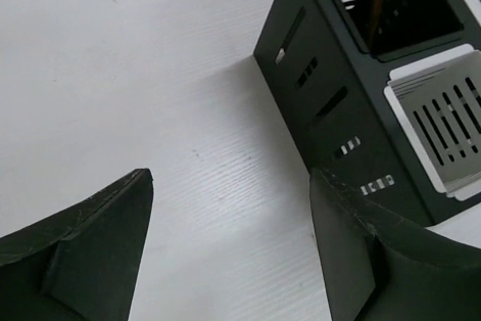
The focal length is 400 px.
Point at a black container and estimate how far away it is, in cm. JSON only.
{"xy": [324, 77], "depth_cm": 27.4}
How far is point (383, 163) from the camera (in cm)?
24.4
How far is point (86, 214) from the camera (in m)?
0.10
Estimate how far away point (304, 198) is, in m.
0.34
